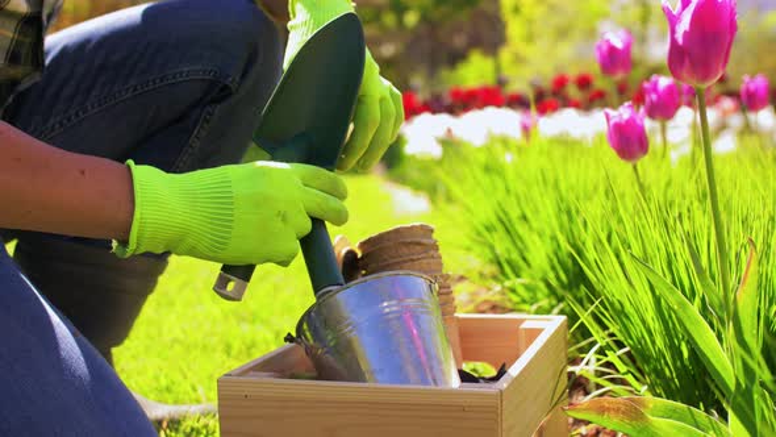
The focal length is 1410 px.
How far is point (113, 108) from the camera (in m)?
1.60
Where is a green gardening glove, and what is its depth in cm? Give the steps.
Location: (232, 211)
Edge pixels: (134, 219), (342, 203)
Apparent span = √((342 − 134)² + (219 − 203)²) = 209 px
True span ≈ 18.8 cm
Depth = focal length × true span ÷ apparent span = 1410 × 18.8 ÷ 209 = 126.8 cm
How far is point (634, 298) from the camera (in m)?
1.36
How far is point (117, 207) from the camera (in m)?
1.23
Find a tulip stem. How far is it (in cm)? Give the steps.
Location: (712, 192)
Edge pixels: (699, 87), (725, 295)
Apparent span = √((725 − 699)² + (295 − 87)²) = 210 px
True span ≈ 16.9 cm
Depth = focal length × true span ÷ apparent span = 1410 × 16.9 ÷ 210 = 113.5 cm
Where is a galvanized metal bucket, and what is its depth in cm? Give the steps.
Location: (380, 333)
Edge pixels: (297, 324), (447, 340)
Apparent span = √((447 − 297)² + (340 − 324)²) = 151 px
True span ≈ 12.9 cm
Depth = focal length × true span ÷ apparent span = 1410 × 12.9 ÷ 151 = 120.5 cm
